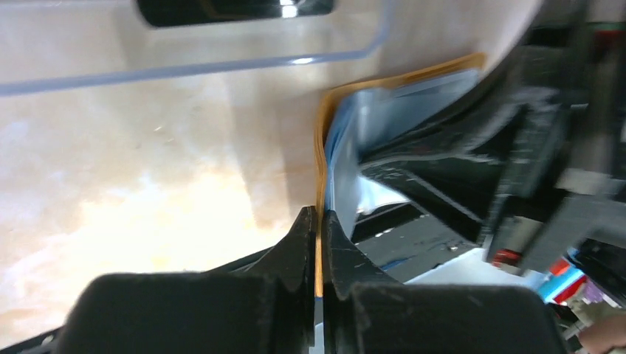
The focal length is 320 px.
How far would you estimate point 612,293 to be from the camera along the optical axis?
0.942 ft

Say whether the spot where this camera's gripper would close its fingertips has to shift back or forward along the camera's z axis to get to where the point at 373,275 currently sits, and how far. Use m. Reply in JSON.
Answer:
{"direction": "back", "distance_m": 0.072}

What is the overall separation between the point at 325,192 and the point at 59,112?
10.8cm

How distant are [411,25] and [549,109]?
92 millimetres

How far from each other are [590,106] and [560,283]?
31.61 inches

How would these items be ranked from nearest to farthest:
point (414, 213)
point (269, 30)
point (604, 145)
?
point (604, 145) → point (269, 30) → point (414, 213)

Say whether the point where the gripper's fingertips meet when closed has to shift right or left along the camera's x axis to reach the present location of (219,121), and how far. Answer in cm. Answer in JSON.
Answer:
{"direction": "left", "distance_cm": 4.6}

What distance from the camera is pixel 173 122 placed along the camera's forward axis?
0.14m

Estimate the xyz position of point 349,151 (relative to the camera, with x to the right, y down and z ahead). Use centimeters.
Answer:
(1.7, -1.4, 17.7)

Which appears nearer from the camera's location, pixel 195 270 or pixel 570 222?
pixel 570 222

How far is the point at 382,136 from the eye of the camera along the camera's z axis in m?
0.19

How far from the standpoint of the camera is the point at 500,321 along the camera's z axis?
30 mm

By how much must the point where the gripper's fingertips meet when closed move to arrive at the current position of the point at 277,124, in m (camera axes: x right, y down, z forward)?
(-0.021, -0.046, 0.014)

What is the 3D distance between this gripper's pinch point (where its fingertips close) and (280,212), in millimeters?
64

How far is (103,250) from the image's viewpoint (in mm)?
168

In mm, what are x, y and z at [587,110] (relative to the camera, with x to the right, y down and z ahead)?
(72, -18, 85)

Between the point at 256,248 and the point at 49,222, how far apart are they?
11.5cm

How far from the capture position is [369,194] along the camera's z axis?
23.2 centimetres

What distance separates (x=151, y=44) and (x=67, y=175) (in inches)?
2.71

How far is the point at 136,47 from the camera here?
4.53 inches

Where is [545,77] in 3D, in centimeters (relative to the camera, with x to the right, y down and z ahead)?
(6.3, -2.7, 8.7)

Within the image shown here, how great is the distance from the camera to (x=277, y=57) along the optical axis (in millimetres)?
140

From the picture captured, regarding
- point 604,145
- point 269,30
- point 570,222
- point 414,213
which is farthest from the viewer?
point 414,213

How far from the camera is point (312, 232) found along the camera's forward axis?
4.40 inches

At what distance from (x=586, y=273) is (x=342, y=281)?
36.1 cm

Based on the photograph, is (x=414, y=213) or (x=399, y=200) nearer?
(x=399, y=200)

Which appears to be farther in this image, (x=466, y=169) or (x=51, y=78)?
(x=466, y=169)
